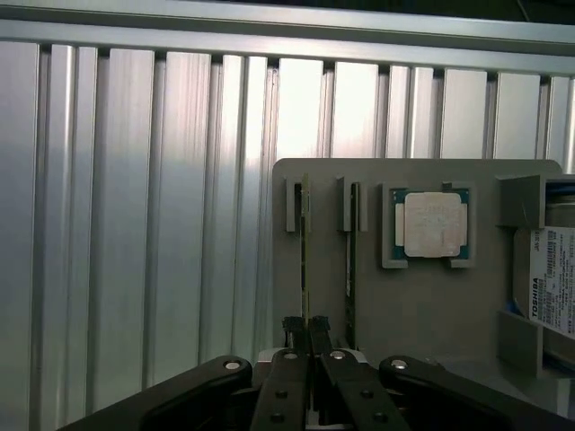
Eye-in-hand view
How distant is pixel (39, 201) from the processor at (434, 224)? No need to be exact. Straight line: 28 cm.
please estimate depth for the processor at (434, 224)
No need to be exact. Its depth is about 23 cm.
How far from pixel (455, 259) is pixel (354, 226)? No need to be exact. approx 8 cm
Guess how far pixel (455, 259) is from the lens. No need to be exact. 24 cm or so.
Range to pixel (503, 74)? No need to be exact. Looks like 26 cm.
